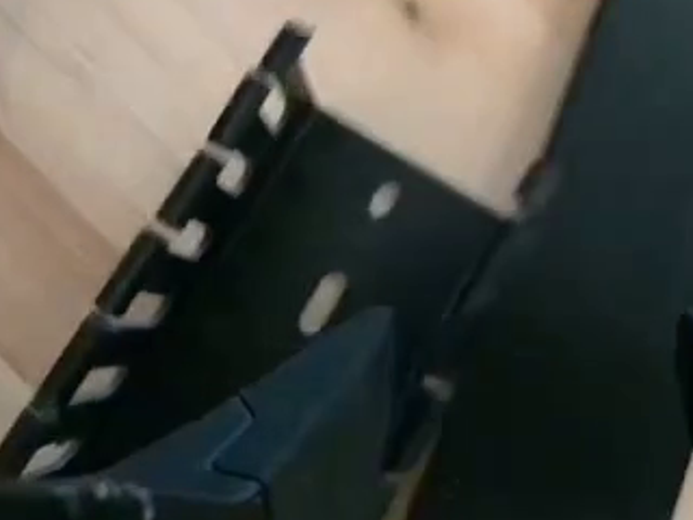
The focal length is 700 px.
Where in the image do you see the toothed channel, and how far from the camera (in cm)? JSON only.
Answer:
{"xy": [250, 293], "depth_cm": 14.8}

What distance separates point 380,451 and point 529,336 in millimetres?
56

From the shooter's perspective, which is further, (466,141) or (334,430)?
(466,141)

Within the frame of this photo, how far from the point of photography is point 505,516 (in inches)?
5.43

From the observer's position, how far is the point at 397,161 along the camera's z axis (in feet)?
0.49

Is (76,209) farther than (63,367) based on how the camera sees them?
Yes

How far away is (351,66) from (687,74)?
2.86 inches

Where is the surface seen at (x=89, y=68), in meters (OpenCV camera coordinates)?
(-0.052, -0.040, 0.155)

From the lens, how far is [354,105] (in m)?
0.15

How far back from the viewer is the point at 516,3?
0.15 m

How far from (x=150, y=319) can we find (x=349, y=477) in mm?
76

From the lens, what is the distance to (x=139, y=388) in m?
0.15

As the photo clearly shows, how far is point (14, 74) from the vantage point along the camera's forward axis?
0.16 metres

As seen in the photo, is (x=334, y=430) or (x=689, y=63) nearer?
(x=334, y=430)

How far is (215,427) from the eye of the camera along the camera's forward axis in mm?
70

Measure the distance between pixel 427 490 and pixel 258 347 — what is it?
0.144 feet

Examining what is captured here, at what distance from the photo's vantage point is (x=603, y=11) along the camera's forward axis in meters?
0.14

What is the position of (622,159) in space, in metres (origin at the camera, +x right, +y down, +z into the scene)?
(0.058, -0.021, 0.139)
